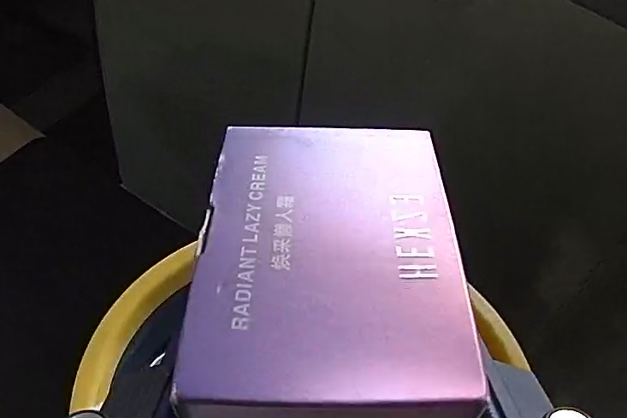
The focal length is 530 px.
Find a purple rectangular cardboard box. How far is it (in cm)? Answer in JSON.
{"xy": [329, 367], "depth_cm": 8.6}
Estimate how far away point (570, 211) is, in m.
0.521
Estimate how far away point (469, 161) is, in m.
0.560
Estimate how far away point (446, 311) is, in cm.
9.4
